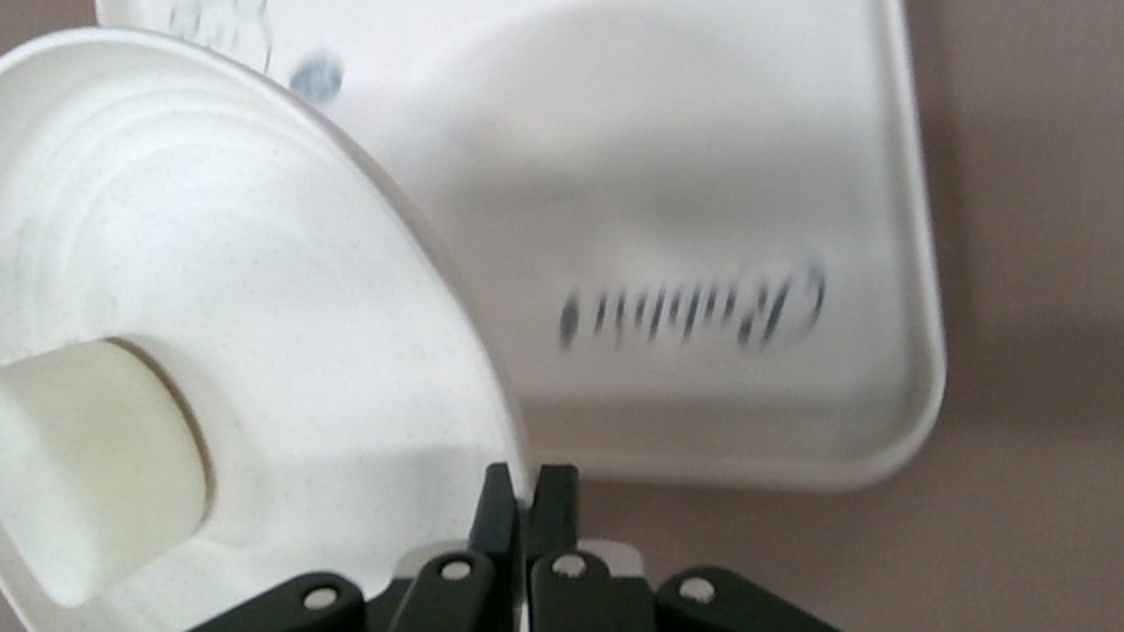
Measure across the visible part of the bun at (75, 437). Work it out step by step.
True span ≈ 6.0 cm
Endpoints: (29, 358), (147, 562)
Span in the image = √((147 - 29)² + (562 - 358)²) = 236 px
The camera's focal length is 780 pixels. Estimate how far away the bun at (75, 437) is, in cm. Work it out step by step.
Distance = focal length × true span / span in the image = 780 × 6.0 / 236 = 19.8 cm
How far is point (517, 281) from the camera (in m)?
0.263
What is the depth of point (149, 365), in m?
0.209
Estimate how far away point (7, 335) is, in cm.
21.6
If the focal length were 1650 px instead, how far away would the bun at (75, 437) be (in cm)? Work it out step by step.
Distance = focal length × true span / span in the image = 1650 × 6.0 / 236 = 41.9 cm
